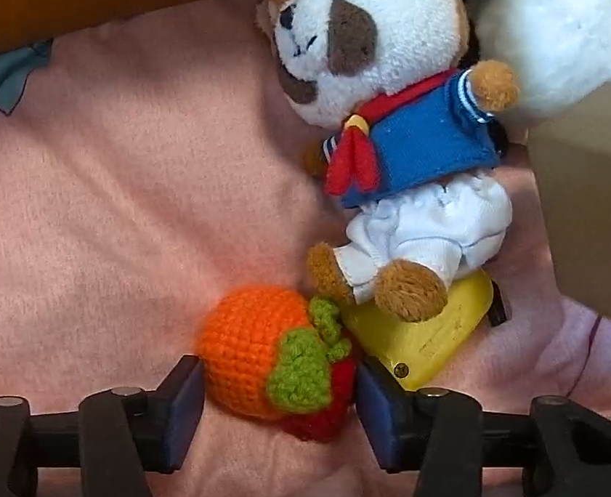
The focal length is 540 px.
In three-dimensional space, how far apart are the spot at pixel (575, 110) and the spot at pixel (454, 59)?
Close to 37 mm.
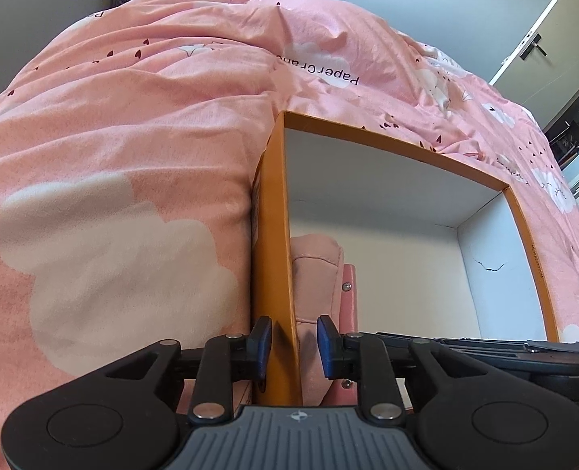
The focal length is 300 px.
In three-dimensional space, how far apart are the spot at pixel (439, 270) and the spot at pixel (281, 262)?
Close to 267 mm.
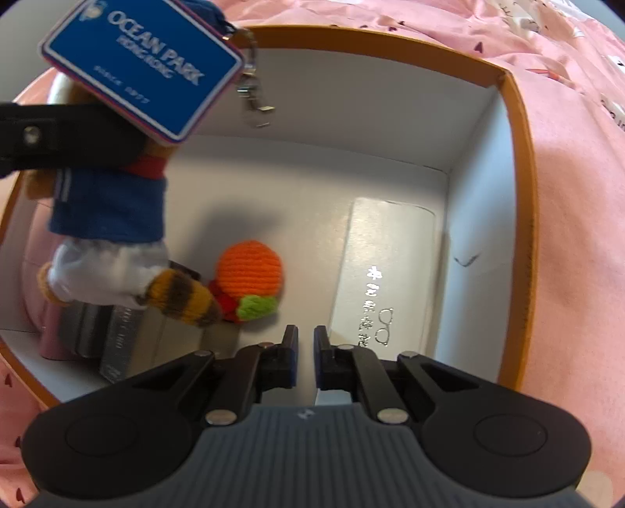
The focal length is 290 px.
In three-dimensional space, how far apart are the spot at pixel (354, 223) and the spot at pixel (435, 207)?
Close to 71 mm.
